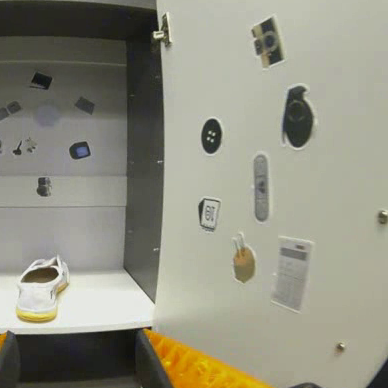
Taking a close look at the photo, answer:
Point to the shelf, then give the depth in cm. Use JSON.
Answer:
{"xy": [100, 307], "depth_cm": 49.2}

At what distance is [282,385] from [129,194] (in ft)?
1.805

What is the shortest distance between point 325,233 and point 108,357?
21.46 inches

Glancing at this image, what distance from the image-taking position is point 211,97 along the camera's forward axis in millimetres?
356

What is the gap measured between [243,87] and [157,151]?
0.263 meters

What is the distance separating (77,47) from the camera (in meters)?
0.656

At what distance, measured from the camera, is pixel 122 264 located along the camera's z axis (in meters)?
0.724

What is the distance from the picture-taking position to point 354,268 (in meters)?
0.198

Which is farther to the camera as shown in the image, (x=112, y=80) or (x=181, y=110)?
(x=112, y=80)

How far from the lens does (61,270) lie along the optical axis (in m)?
0.507

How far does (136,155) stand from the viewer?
0.646m

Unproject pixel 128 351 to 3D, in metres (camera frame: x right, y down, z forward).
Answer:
(-0.111, 0.373, 0.601)

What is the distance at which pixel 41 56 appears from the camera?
2.038 ft

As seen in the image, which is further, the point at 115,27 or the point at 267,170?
the point at 115,27

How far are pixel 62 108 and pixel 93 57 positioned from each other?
0.536ft

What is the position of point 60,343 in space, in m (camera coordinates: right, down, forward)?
(-0.258, 0.369, 0.588)

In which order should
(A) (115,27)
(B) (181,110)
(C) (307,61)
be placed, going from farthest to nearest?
1. (A) (115,27)
2. (B) (181,110)
3. (C) (307,61)

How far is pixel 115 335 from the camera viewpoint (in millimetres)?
652
